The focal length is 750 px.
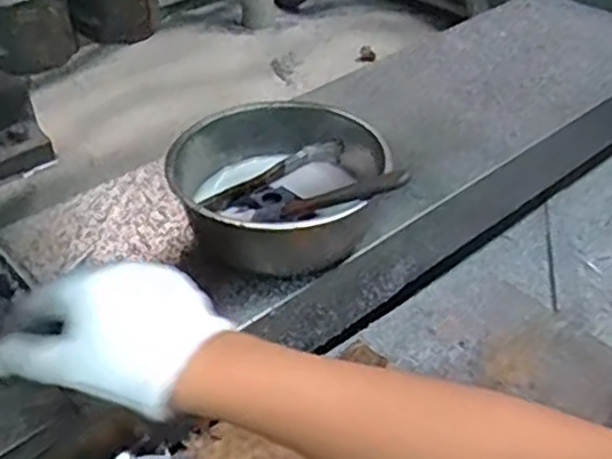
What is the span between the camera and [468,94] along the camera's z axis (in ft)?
2.836

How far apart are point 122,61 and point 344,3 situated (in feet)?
1.440

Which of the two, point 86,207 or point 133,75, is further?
point 133,75

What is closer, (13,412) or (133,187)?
(13,412)

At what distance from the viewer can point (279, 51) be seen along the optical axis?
48.26 inches

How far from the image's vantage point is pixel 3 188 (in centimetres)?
96.1

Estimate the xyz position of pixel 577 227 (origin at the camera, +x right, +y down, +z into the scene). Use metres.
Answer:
(0.309, -0.003, 0.863)

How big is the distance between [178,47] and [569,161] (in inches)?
25.56

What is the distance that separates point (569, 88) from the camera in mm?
863

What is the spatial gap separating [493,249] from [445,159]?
12.7 centimetres

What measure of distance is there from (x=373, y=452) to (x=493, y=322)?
302mm

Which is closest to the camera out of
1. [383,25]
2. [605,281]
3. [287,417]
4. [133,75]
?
[287,417]

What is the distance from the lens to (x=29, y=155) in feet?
3.219

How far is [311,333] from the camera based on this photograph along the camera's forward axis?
0.659 meters

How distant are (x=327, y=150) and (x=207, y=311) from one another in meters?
0.287

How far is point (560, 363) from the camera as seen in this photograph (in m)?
0.615

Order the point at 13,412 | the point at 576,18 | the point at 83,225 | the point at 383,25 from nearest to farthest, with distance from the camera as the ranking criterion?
the point at 13,412
the point at 83,225
the point at 576,18
the point at 383,25

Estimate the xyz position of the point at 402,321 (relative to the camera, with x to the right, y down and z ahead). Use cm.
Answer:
(8.4, 8.0, 66.1)

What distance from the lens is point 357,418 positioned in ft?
1.275

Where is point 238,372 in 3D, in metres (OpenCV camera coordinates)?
(-0.037, 0.078, 0.413)

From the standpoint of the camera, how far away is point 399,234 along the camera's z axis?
2.265 ft

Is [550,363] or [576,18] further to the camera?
[576,18]

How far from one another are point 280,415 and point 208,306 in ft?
0.313
